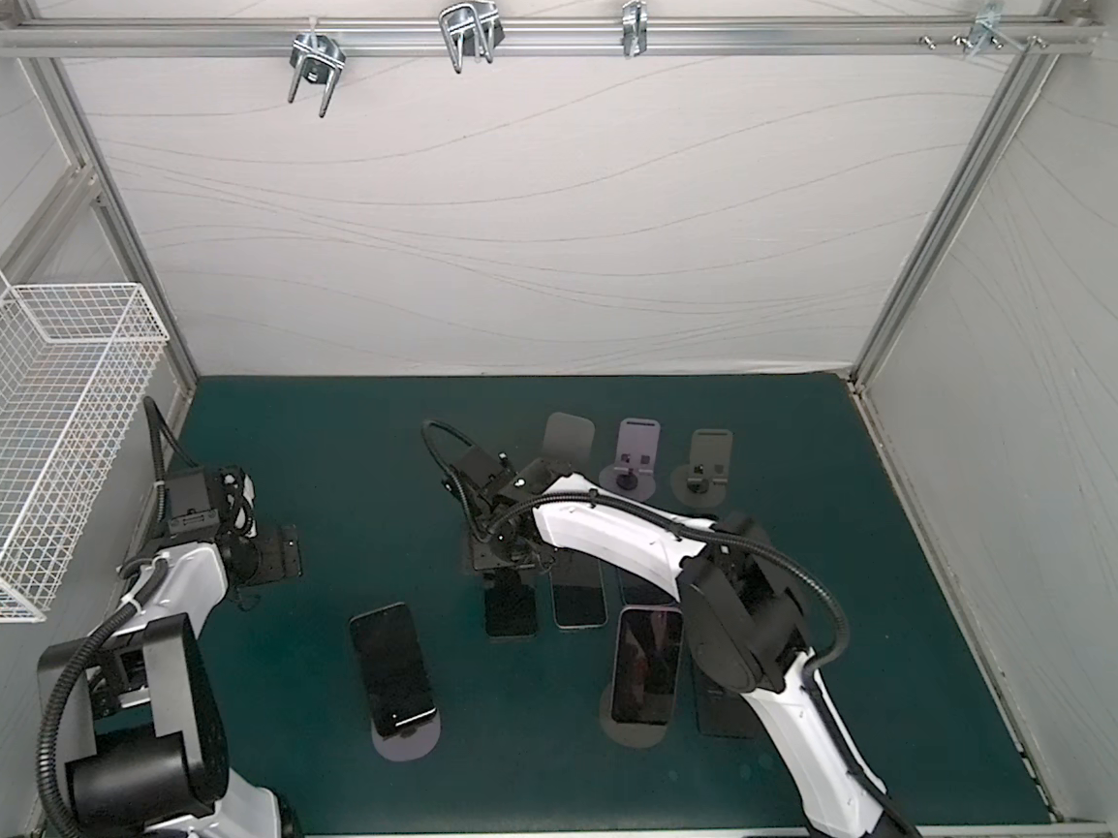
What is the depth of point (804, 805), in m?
0.677
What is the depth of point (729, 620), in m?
0.568
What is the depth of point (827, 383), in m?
1.271
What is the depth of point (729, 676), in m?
0.586
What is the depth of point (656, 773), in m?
0.830
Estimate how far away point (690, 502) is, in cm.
109.1
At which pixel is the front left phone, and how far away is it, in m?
(399, 687), 0.798 m
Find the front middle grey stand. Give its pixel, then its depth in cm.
(627, 733), 85.5 cm
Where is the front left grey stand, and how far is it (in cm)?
(422, 739), 84.9 cm
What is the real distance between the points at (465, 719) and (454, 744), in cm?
3.2
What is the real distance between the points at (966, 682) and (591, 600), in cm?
48.2
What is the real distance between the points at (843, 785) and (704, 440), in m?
0.500
